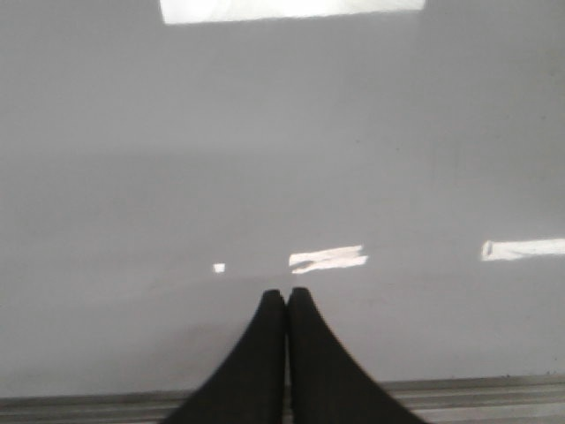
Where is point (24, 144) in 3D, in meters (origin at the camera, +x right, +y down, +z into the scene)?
(-0.085, -0.019, 0.141)

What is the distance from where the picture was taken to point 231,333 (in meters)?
0.148

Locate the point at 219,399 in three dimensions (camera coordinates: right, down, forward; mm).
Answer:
(-10, 30, 67)

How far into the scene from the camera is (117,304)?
0.146m

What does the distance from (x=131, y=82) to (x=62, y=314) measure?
0.080 m

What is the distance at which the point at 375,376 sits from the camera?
15.0 cm

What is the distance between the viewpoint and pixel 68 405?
0.146 m

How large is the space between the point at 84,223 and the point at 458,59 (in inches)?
5.37

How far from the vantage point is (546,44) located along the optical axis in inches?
5.86

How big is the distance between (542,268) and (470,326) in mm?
32

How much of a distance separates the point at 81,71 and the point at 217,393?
0.381ft

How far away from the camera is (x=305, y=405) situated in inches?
2.58

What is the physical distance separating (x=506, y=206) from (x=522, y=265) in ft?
0.071

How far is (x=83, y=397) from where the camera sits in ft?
0.482

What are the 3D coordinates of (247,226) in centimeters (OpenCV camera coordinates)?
(-1.3, 0.8, 14.6)

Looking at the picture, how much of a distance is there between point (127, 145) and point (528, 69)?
5.41 inches

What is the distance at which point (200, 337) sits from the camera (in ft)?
0.484

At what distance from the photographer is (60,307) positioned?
0.475ft
